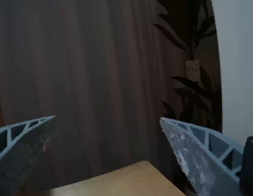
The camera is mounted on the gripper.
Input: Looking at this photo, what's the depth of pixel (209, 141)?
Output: 82 millimetres
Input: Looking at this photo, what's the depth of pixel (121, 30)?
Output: 996 millimetres
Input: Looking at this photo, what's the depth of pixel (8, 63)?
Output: 786 millimetres
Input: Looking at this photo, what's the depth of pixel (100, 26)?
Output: 938 millimetres
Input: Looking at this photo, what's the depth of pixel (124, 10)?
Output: 977 millimetres
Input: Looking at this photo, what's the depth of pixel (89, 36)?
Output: 921 millimetres
